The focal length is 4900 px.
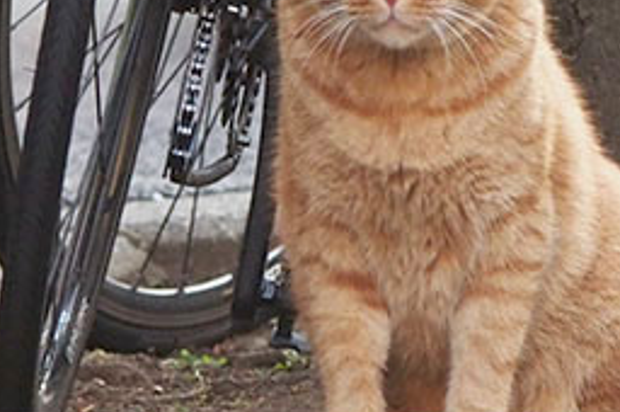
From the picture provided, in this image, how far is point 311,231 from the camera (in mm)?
5792

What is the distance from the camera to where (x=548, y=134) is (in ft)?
19.0

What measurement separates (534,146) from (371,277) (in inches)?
10.2

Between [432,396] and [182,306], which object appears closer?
[432,396]

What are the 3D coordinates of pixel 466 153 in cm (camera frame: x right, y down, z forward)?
(18, -6, 565)

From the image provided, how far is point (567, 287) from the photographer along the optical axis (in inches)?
236

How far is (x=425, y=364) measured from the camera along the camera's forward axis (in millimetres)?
6029

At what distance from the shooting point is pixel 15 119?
6977 mm

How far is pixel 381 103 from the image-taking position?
18.7 feet

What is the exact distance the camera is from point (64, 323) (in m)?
5.75

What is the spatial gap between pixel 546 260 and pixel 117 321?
158 cm

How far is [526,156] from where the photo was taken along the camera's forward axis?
5710 millimetres

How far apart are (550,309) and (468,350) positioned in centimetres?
26

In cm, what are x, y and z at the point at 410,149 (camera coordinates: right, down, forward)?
(12, -7, 565)

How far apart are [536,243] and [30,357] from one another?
27.1 inches

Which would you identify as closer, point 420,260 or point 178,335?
point 420,260

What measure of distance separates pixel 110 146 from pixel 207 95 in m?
0.49

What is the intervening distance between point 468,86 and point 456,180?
4.4 inches

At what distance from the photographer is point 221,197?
9.07 metres

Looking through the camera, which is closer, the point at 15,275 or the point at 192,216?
the point at 15,275

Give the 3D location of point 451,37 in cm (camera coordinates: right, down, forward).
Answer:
(16, -19, 564)
